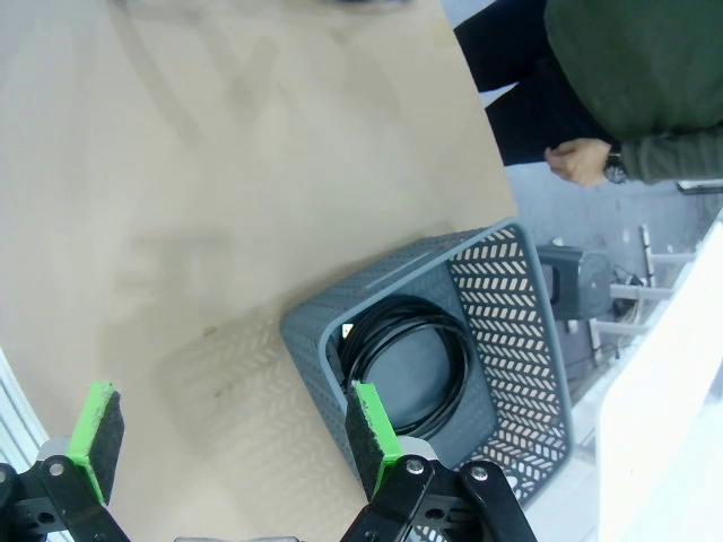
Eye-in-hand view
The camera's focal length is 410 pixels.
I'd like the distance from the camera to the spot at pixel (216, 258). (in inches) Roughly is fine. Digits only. 14
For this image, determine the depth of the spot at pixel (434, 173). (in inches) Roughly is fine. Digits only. 15
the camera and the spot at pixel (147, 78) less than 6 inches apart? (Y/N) N
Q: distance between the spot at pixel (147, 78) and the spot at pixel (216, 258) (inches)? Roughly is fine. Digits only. 8
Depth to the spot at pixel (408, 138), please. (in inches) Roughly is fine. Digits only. 15
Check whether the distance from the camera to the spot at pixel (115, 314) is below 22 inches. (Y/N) Y
